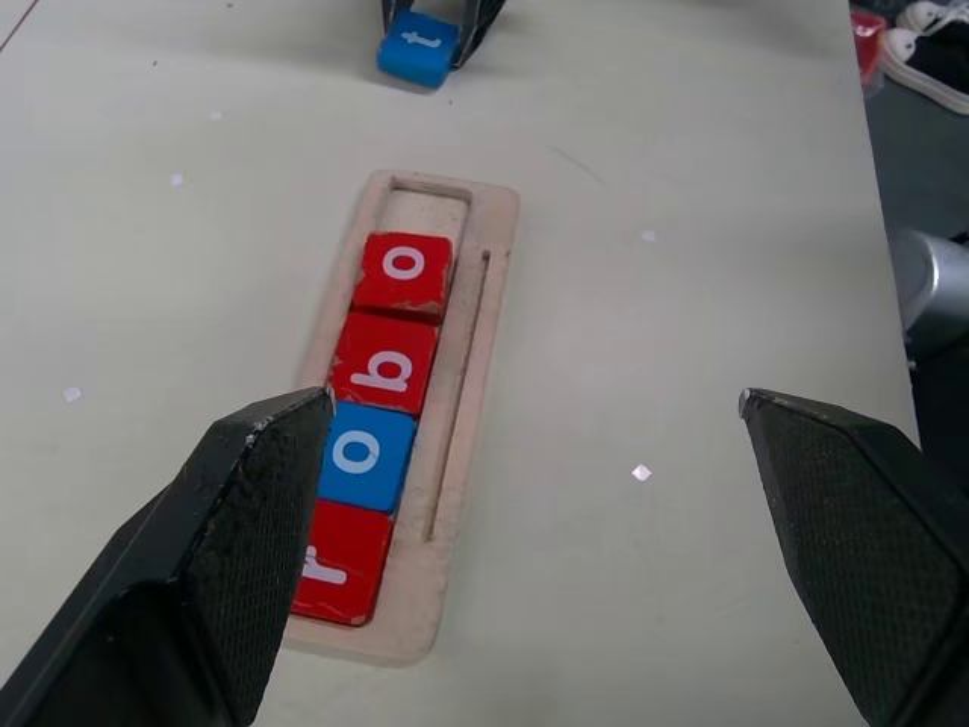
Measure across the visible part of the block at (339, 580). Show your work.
Actual span ≈ 3.0 cm
Endpoints: (330, 620), (356, 507)
Span in the image = sqrt((356 - 330)^2 + (620 - 507)^2) = 116 px
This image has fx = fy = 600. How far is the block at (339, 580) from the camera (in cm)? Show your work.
Distance = focal length * actual span / span in the image = 600 * 3.0 / 116 = 15.5 cm
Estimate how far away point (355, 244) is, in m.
0.22
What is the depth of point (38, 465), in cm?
18.2
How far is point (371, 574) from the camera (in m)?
0.17
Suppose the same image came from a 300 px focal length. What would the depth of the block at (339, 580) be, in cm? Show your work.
Distance = focal length * actual span / span in the image = 300 * 3.0 / 116 = 7.8 cm
